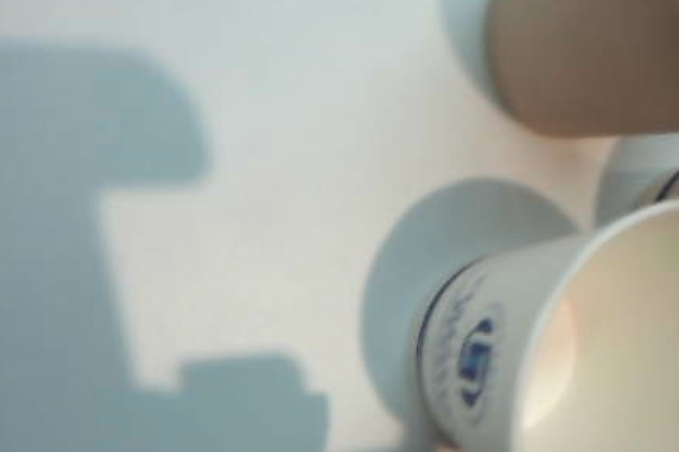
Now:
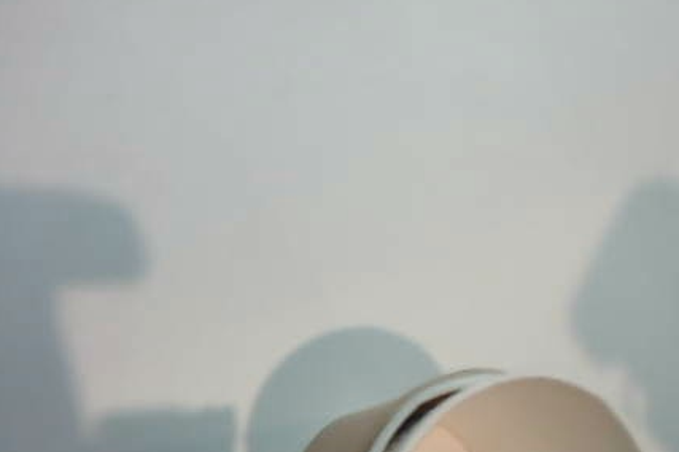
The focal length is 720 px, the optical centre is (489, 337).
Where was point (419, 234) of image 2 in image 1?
out of view
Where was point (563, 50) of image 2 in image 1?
out of view
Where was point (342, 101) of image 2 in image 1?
out of view
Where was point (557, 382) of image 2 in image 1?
moved
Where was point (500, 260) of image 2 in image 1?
out of view
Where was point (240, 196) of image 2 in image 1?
out of view
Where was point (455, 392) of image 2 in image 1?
moved
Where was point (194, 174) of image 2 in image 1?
out of view
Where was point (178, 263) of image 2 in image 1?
out of view
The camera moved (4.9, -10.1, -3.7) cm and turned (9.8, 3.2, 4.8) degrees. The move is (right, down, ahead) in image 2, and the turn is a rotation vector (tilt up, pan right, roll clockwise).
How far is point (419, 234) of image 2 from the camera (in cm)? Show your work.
In image 1: out of view, so can't triangulate
Estimated depth ≈ 27.8 cm
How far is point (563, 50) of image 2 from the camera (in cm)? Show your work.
In image 1: out of view, so can't triangulate
Estimated depth ≈ 31.8 cm
